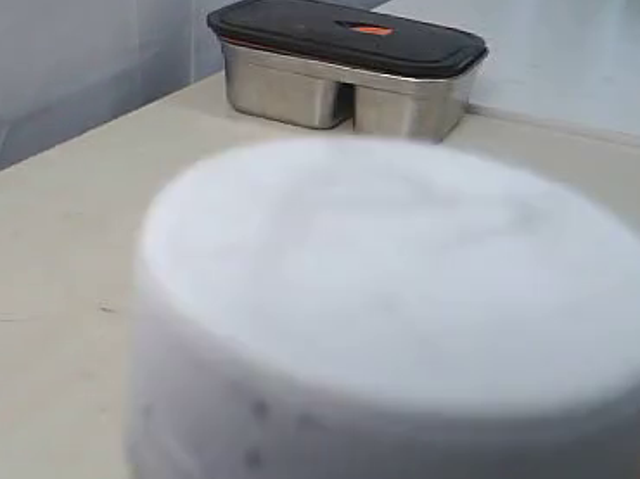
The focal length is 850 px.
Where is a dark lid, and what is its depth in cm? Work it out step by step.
Position in the image: (300, 28)
Edges: (216, 11), (478, 62)
Span in pixels = √((478 − 216)² + (62 − 11)²) = 267 px
True span ≈ 23.6 cm
Distance = focal length × true span ÷ span in pixels = 850 × 23.6 ÷ 267 = 75.1 cm
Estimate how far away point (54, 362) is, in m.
0.434
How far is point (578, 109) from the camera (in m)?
0.801
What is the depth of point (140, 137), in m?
0.711
